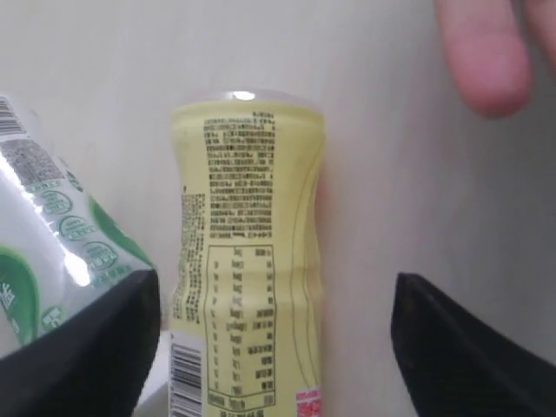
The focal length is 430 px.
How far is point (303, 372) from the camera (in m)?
0.152
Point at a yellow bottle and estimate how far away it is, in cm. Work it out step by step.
Location: (253, 244)
Edges: (179, 253), (318, 254)
Span in the image = √((318 − 179)² + (254 − 253)²) = 139 px
Actual span ≈ 5.3 cm
Distance = focal length × actual span / span in the image = 430 × 5.3 / 139 = 16.4 cm
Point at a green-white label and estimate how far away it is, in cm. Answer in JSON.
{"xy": [52, 235], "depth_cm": 18.3}
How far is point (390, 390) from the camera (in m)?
0.189
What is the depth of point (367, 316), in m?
0.195
